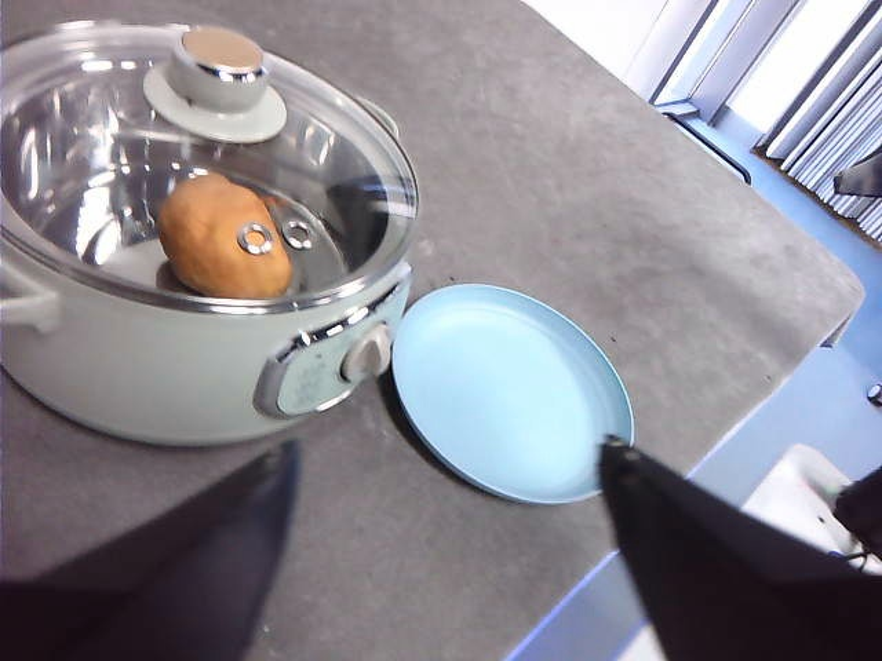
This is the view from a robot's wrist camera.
Q: Advance the TCP 0.2 meters along its approach direction: would it remain short of the matte orange-brown potato @ <222, 238>?
A: yes
Q: In this wrist-cam shot, is the matte orange-brown potato @ <222, 238> right of the fingers?
A: no
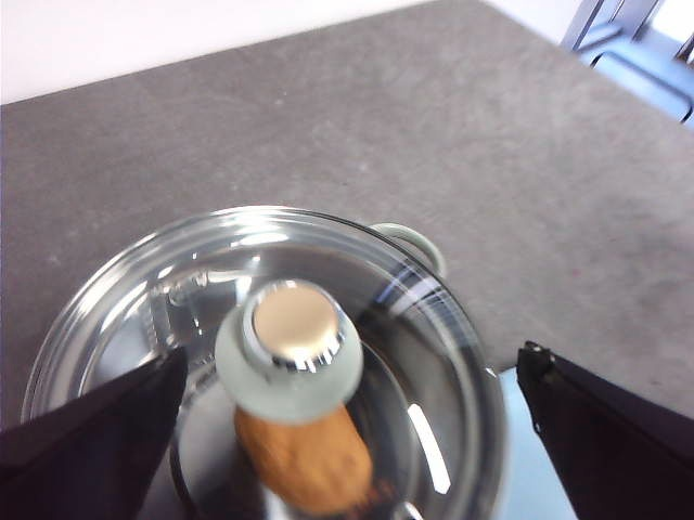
Q: Advance the TCP 0.1 meters along its approach direction: would it remain short of the knob @ <287, 352>?
A: no
Q: In this wrist-cam shot, is the potato @ <304, 457> right of the fingers?
A: no
